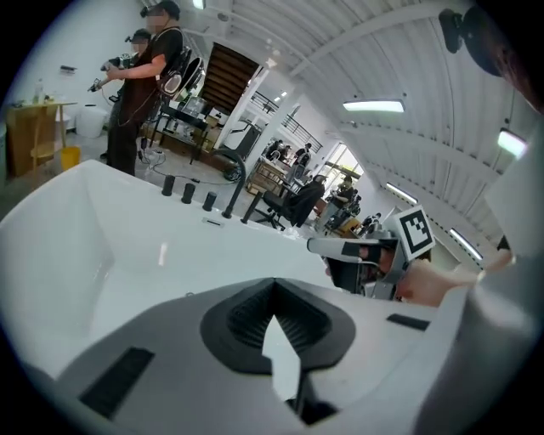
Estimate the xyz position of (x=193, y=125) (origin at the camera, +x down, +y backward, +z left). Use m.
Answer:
(-1.484, -1.612, 1.267)

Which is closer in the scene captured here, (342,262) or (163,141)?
(342,262)

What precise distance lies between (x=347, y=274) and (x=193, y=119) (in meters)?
2.55

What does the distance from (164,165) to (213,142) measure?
1283 mm

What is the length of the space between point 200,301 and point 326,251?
0.16 m

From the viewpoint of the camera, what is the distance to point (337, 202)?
2.55 metres

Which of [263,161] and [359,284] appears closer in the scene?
[359,284]

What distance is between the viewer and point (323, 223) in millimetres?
2993

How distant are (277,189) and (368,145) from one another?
2.89 meters

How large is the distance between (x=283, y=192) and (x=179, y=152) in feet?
7.24

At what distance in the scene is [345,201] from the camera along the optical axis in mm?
2454

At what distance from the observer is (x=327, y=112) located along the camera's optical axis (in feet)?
8.20

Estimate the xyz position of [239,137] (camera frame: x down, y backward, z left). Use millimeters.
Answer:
(-1851, -2634, 758)

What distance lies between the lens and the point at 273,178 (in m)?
2.60

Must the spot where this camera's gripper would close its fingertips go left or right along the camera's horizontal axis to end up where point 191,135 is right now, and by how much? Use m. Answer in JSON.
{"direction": "left", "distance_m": 1.664}

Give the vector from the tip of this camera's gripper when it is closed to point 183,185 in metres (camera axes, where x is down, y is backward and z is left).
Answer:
(-0.462, -1.329, 1.155)

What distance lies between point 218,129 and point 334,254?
3327 mm

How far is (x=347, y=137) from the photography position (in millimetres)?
2972

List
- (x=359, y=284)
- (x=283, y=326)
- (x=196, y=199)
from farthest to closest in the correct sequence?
(x=196, y=199)
(x=359, y=284)
(x=283, y=326)

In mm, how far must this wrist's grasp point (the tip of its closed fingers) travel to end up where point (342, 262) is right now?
110

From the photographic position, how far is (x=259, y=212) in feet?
6.22

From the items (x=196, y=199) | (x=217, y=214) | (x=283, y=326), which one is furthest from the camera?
(x=196, y=199)

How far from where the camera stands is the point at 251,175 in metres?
2.62

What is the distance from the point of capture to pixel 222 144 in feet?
8.71

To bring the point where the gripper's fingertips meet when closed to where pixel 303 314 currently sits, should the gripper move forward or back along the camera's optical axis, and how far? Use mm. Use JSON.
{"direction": "back", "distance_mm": 39}

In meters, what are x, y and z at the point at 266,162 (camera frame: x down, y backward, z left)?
(-1.072, -2.399, 0.112)

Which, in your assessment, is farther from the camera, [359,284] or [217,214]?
[217,214]
